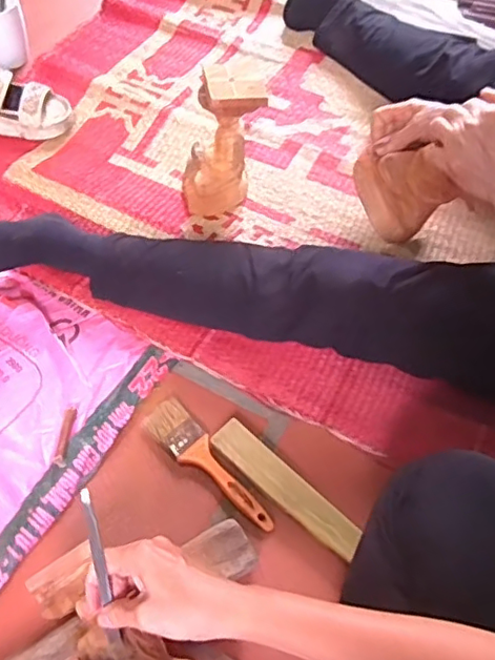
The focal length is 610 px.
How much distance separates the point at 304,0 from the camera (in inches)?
43.09

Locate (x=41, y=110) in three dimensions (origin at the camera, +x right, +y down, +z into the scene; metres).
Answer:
(-0.321, -0.339, 0.939)

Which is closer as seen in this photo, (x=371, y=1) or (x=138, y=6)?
(x=371, y=1)

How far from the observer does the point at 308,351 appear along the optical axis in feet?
2.444

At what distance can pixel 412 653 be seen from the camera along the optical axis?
0.416m

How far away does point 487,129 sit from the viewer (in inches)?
25.32

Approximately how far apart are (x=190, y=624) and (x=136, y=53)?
0.977 meters

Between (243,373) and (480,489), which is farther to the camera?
(243,373)

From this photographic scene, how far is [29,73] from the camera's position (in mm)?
1048

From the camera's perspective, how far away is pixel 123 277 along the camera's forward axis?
747 mm

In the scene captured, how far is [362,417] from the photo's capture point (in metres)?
0.696

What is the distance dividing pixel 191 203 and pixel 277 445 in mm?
366

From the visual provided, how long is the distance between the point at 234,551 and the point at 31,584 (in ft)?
0.628

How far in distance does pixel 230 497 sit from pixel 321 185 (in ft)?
1.585

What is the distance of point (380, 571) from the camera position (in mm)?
493

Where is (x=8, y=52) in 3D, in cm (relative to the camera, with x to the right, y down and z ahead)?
(-41.2, -47.8, 104.1)

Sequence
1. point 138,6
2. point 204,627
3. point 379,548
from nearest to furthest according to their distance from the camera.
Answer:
1. point 204,627
2. point 379,548
3. point 138,6

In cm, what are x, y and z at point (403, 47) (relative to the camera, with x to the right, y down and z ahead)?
(22.8, -41.8, 96.5)

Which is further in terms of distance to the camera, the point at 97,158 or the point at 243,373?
the point at 97,158

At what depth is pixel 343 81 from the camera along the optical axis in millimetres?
1040

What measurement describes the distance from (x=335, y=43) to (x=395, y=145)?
329 mm

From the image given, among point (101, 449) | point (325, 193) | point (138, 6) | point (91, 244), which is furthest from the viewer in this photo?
point (138, 6)

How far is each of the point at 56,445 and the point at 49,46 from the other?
782 mm
